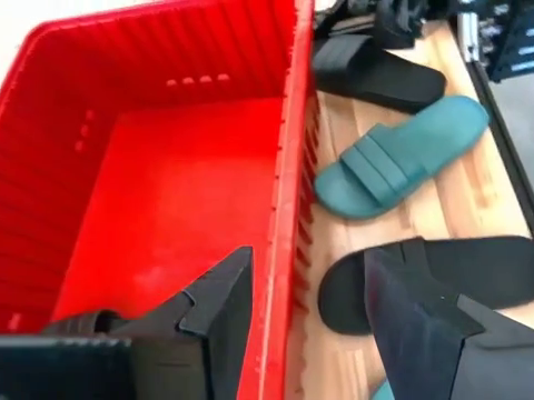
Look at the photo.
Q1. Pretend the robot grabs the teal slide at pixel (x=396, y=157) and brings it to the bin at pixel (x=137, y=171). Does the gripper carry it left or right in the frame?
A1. Left.

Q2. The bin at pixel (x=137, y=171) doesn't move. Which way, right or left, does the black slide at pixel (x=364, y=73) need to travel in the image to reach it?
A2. Left.

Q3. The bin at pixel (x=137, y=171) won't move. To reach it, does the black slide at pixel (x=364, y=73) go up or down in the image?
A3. Down.

